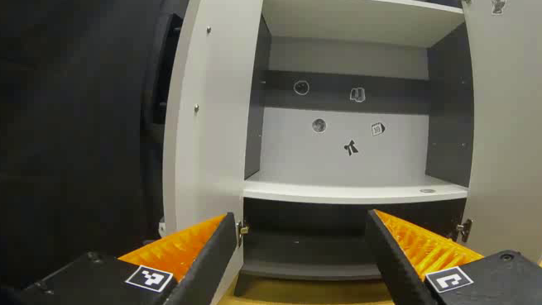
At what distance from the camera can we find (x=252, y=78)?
0.554 metres

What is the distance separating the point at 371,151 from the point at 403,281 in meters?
0.709

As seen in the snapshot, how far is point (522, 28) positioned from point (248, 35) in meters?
0.512

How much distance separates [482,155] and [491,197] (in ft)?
0.346

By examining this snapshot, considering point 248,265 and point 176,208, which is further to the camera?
point 248,265

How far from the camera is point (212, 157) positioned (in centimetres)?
34.7

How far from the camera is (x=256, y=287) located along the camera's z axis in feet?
1.935

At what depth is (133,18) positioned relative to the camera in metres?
0.828

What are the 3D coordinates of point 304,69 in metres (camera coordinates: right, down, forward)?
(0.094, -0.271, 0.729)

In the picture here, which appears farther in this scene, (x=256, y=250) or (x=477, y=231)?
(x=256, y=250)

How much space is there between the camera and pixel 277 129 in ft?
2.518

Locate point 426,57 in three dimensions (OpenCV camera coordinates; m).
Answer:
(0.488, -0.324, 0.677)

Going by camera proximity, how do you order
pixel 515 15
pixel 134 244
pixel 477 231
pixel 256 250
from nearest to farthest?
pixel 515 15, pixel 477 231, pixel 256 250, pixel 134 244

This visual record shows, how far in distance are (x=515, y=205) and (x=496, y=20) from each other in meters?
0.408

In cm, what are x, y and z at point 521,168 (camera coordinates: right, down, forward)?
(41.0, 6.2, 29.9)

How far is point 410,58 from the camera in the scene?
684 millimetres

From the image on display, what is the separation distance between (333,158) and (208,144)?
507mm

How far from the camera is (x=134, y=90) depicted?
3.026ft

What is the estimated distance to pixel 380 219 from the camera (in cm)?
13.9

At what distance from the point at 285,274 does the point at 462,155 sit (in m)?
0.492

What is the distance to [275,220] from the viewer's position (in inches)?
29.01

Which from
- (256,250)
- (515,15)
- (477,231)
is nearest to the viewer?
(515,15)

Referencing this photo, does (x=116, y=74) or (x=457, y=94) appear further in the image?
(x=116, y=74)
